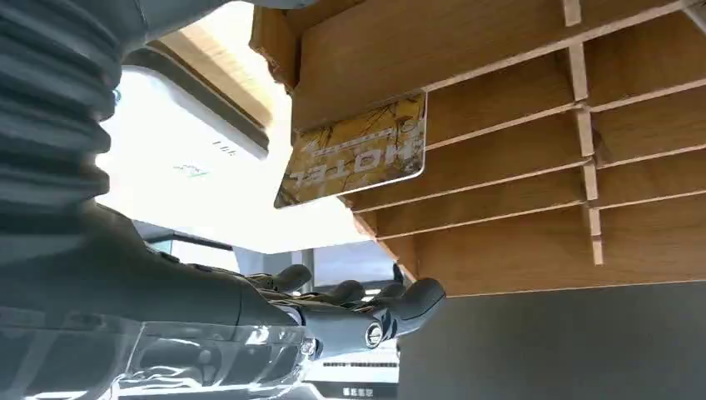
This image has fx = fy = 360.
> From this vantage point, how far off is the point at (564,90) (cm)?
approx. 12.1 cm
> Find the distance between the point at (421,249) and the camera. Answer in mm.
approx. 235 mm
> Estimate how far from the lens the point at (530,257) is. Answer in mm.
approx. 204 mm
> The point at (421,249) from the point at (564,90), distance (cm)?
approx. 13.6 cm
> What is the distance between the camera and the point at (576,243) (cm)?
approx. 19.5 cm
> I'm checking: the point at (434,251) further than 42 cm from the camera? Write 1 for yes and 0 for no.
0
